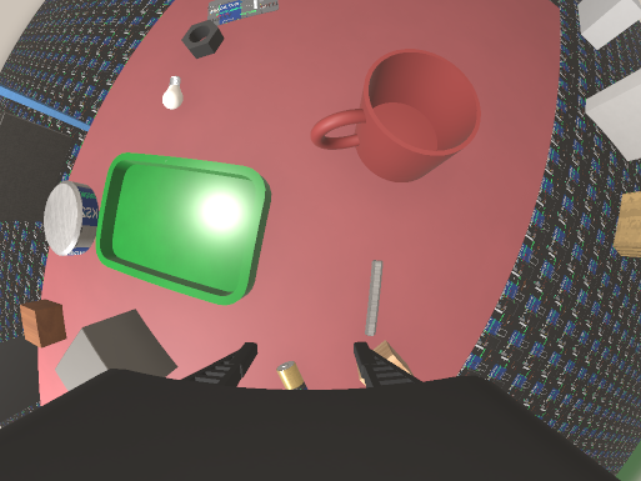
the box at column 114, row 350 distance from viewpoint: 18 centimeters
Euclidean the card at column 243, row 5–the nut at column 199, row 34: 6 centimeters
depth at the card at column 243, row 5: 24 centimeters
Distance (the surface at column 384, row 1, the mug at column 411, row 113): 16 centimeters
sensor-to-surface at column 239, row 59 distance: 24 centimeters
